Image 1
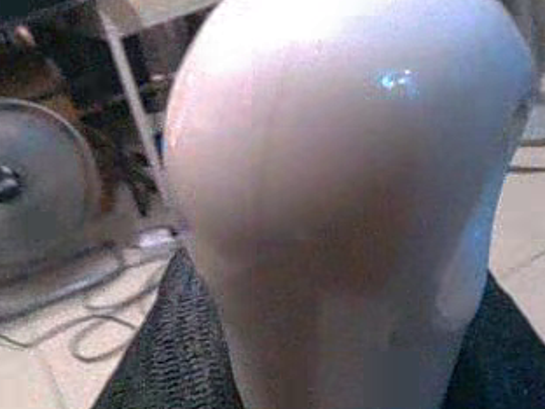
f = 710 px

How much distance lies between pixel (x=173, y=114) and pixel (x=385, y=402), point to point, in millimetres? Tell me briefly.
Pixel (x=173, y=114) and pixel (x=385, y=402) sit about 31 millimetres from each other.
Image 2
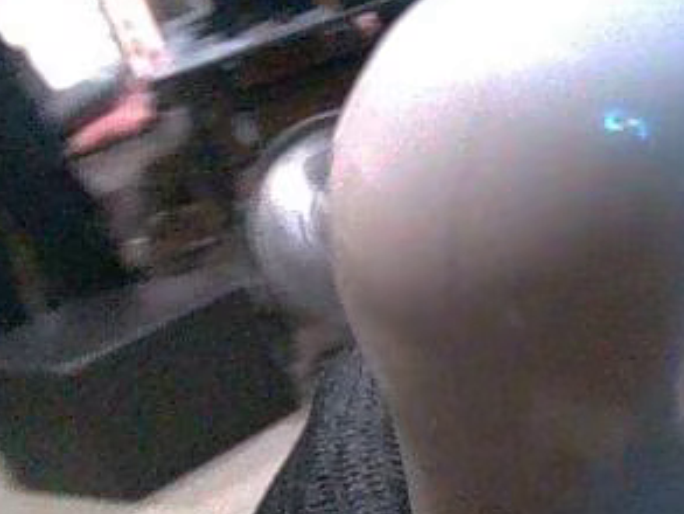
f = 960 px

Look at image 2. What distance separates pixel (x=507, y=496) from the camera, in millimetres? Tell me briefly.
The camera is separated from pixel (x=507, y=496) by 54 millimetres.
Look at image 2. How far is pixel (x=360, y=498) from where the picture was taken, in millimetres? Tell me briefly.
Seen from the camera, pixel (x=360, y=498) lies at a depth of 65 millimetres.
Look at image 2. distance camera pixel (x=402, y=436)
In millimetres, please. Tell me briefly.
Seen from the camera, pixel (x=402, y=436) lies at a depth of 57 millimetres.
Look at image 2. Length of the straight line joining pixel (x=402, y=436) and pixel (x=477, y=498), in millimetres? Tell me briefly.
The actual distance between pixel (x=402, y=436) and pixel (x=477, y=498) is close to 6 millimetres.
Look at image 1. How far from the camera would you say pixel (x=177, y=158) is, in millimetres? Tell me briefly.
Looking through the camera, pixel (x=177, y=158) is about 61 millimetres away.
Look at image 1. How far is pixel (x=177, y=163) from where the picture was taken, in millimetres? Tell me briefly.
Pixel (x=177, y=163) has a depth from the camera of 61 millimetres.
